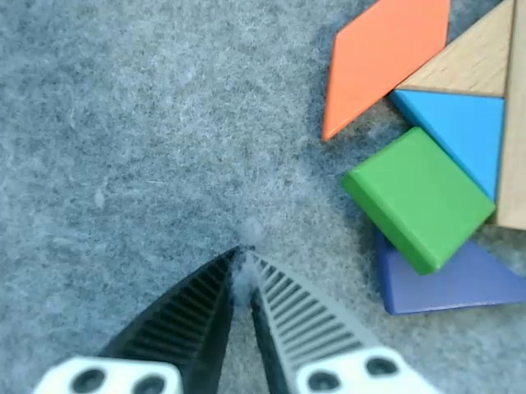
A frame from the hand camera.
Q: How wide is the green square at (419, 197) from the gripper's point of view? (Unit: cm) Tell me briefly.
A: Best guess: 3.6 cm.
Q: Taking depth into account, what's the distance between the orange parallelogram at (386, 44) and the blue triangle at (463, 122)? (Unit: cm) Tell me briefly.
A: Estimated: 3.5 cm.
Q: what is distance of the orange parallelogram at (386, 44) to the camera
(Unit: cm) Tell me briefly.
A: Around 12.1 cm.
